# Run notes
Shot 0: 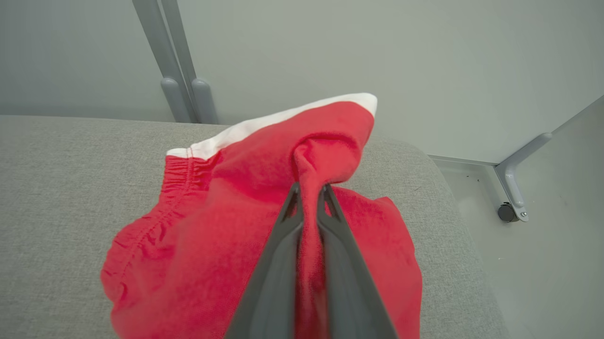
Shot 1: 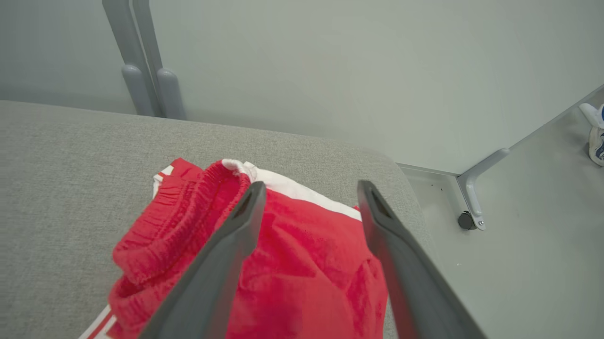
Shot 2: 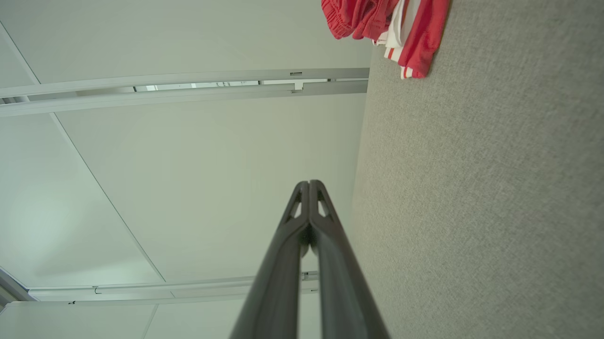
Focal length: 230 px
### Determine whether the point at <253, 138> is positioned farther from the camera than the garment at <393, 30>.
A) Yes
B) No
A)

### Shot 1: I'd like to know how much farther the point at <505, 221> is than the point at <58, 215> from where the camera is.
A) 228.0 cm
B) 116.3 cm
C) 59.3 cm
C)

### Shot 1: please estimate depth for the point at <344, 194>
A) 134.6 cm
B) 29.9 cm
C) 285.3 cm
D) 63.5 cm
B)

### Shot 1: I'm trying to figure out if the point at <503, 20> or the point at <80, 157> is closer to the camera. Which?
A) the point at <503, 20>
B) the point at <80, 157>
B)

